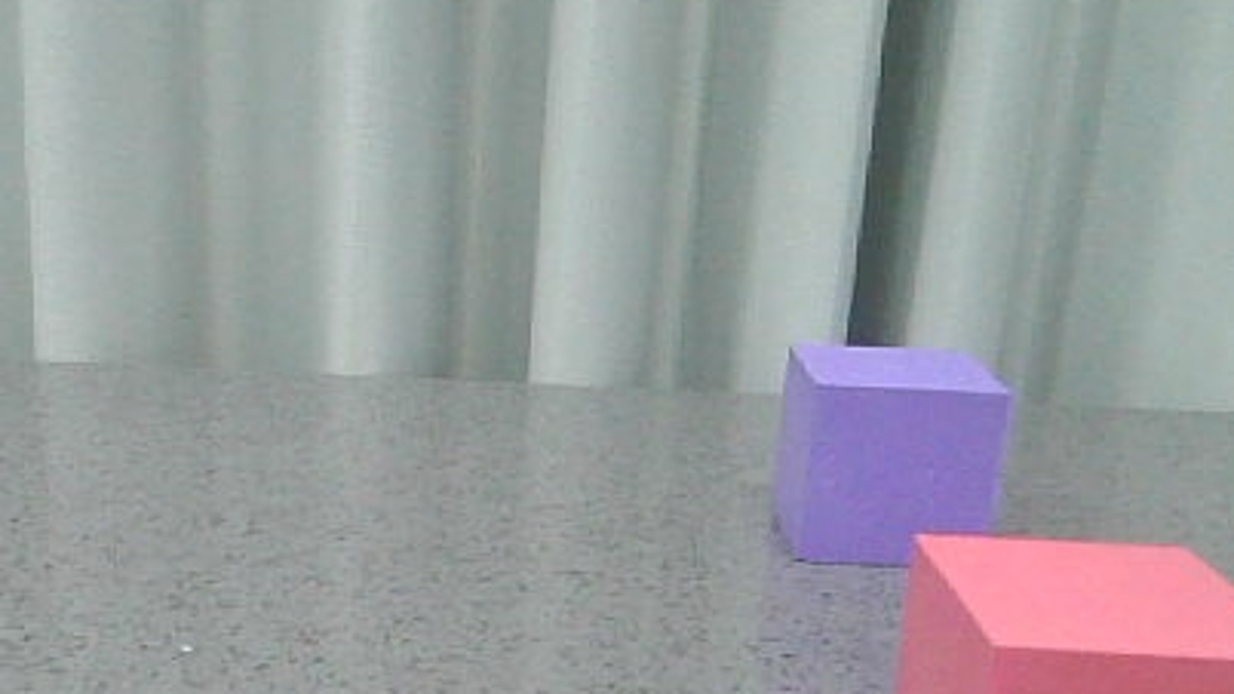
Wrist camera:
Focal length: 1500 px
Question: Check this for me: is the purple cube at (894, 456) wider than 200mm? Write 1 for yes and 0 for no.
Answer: 0

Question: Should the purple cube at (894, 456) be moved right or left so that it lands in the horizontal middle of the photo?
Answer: left

